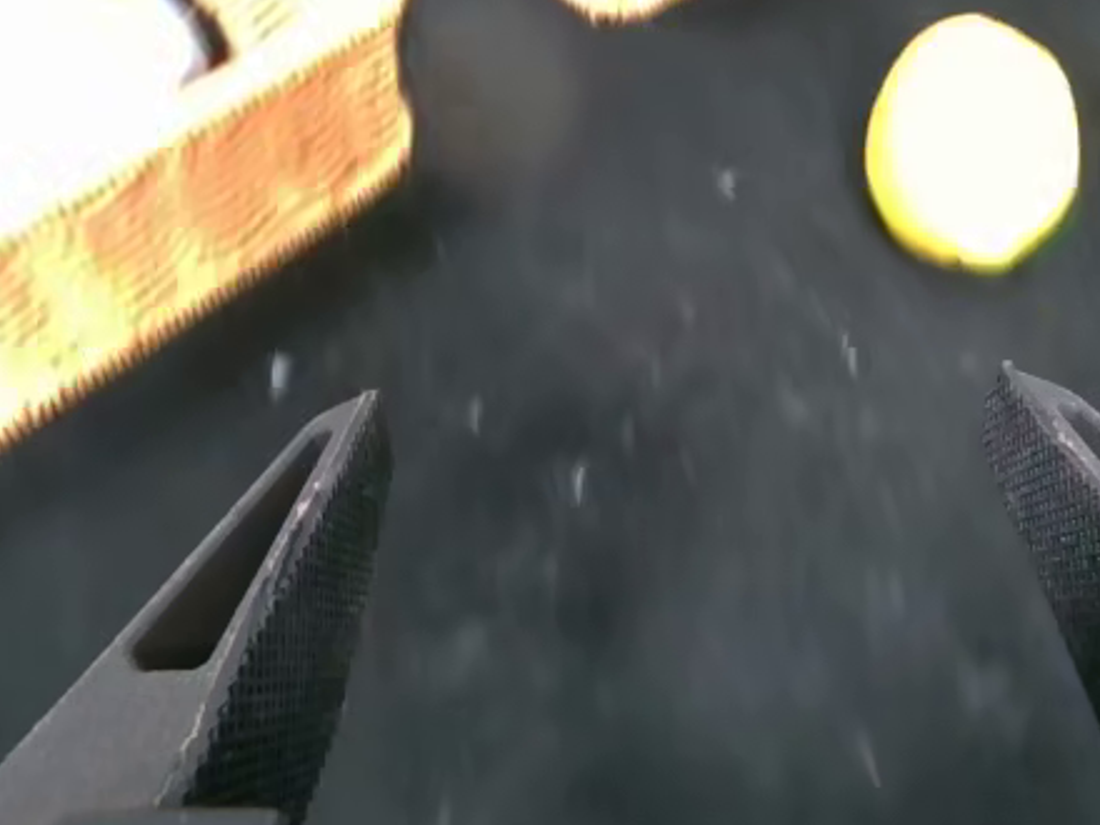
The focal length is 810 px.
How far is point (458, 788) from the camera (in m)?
0.20
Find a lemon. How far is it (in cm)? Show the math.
Position in the image: (973, 141)
Endpoints: (920, 255), (1029, 38)
Size in the image = sqrt((1029 - 920)**2 + (255 - 38)**2) = 243 px
Physical size ~ 8.0 cm
Distance = focal length * physical size / size in the image = 810 * 8.0 / 243 = 26.7 cm
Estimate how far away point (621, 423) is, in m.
0.25
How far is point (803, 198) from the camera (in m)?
0.29
